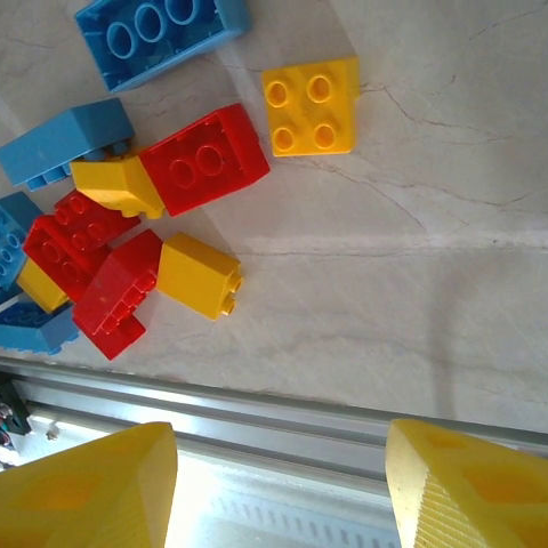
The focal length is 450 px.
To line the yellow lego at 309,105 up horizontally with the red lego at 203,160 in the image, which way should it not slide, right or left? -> Right.
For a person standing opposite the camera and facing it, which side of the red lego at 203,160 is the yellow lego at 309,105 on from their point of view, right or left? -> Left.
